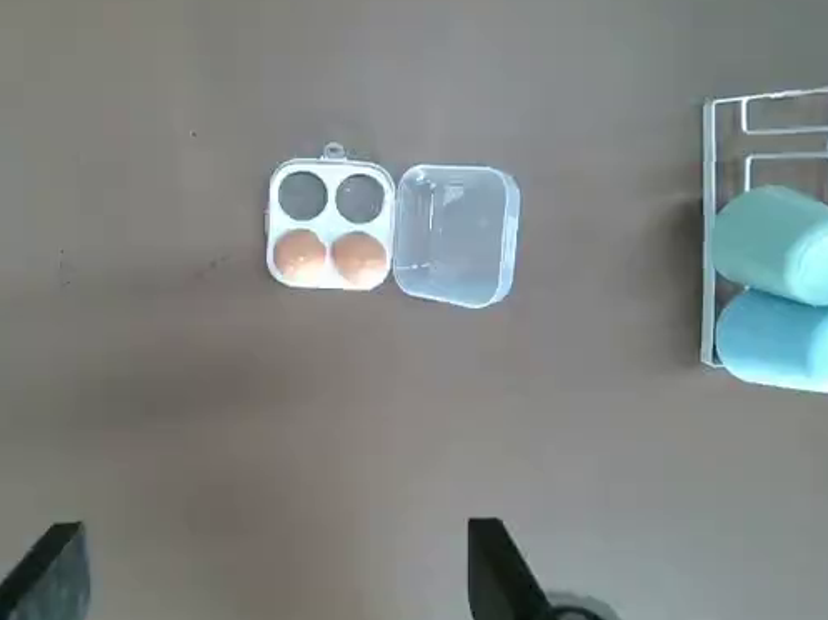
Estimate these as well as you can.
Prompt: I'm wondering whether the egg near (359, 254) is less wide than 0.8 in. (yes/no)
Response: no

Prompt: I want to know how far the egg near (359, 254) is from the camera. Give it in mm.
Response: about 510 mm

